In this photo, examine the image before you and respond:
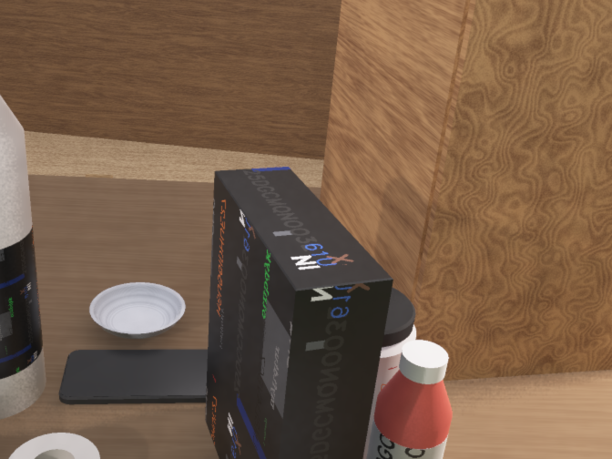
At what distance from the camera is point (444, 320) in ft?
2.116

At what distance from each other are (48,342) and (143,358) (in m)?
0.099

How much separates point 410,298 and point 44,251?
445mm

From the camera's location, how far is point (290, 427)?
1.324ft

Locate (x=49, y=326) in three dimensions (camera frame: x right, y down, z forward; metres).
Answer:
(-0.255, 0.097, 0.693)

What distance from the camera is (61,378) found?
0.625 metres

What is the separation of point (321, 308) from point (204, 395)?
0.278 meters

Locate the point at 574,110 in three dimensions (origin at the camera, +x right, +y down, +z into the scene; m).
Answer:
(0.213, -0.095, 0.577)

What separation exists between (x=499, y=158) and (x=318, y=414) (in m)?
0.281

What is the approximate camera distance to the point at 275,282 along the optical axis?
391 millimetres

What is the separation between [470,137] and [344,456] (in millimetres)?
271

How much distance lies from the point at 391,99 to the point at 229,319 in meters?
0.290

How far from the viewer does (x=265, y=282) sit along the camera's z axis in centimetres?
40.8

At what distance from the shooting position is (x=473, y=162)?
577 millimetres

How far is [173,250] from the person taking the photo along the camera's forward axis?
0.856 metres

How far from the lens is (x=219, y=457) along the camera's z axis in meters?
0.557

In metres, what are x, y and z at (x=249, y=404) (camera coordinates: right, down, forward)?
(-0.036, 0.114, 0.460)

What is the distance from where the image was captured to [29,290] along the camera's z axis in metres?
0.553
